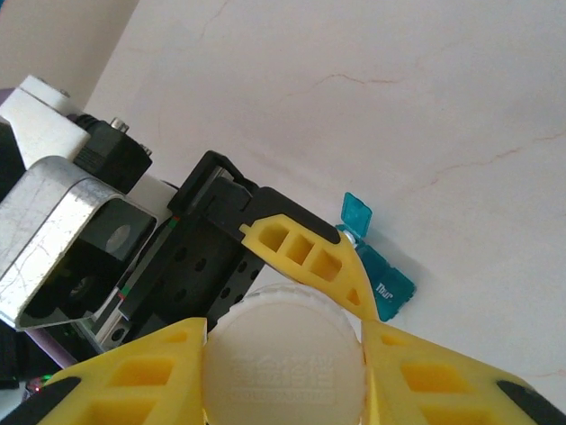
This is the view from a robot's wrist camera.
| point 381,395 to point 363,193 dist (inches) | 11.1 |
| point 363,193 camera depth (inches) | 13.1 |
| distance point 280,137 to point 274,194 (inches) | 10.1 |
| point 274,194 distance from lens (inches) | 5.7 |
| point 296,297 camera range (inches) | 3.1 |
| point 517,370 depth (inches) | 10.0 |
